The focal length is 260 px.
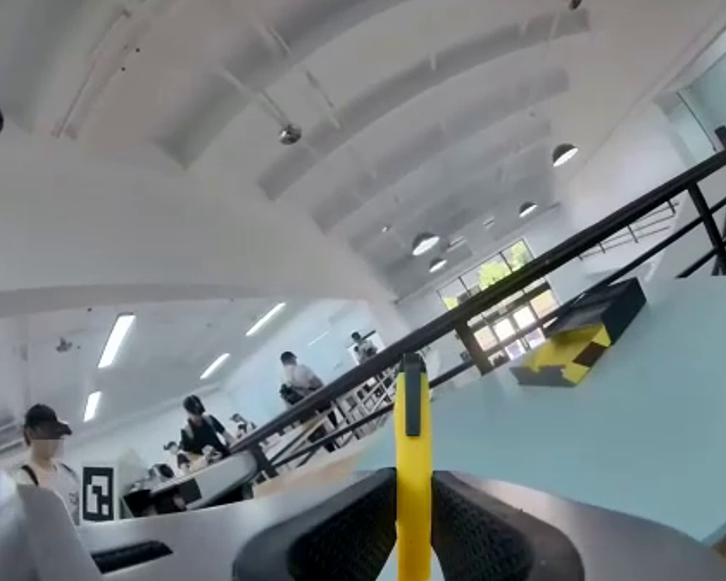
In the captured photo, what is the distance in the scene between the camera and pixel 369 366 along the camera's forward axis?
1.066 m

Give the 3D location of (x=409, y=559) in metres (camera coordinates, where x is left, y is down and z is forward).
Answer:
(-0.015, 0.114, 0.075)

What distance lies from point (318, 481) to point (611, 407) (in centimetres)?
88.1

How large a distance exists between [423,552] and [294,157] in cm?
386.7

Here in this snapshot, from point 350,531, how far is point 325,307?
219.26 inches

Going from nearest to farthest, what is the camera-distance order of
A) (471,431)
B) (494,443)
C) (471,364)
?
(494,443) < (471,431) < (471,364)

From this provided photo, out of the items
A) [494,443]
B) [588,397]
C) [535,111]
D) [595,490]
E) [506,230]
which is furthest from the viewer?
[506,230]

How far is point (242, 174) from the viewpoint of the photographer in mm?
3193

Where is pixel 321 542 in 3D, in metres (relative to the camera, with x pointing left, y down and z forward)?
(0.015, 0.069, 0.054)

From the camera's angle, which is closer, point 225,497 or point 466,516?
point 466,516

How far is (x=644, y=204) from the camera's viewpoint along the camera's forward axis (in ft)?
2.343

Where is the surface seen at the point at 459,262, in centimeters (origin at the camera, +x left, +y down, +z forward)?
(-231.8, -72.6, 613.5)

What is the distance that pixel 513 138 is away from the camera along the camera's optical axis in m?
4.179

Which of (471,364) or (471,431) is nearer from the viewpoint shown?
(471,431)

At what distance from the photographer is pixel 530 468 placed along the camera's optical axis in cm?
27.6

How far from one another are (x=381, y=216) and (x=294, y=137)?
3119 millimetres

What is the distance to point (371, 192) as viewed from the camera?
174.16 inches

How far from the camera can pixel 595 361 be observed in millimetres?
395

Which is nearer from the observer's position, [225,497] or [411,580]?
[411,580]

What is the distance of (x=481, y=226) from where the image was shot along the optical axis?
232.33 inches

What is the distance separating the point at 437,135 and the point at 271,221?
2.762 metres

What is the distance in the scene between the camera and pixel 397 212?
504.4 centimetres

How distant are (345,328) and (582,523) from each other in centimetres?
548.8
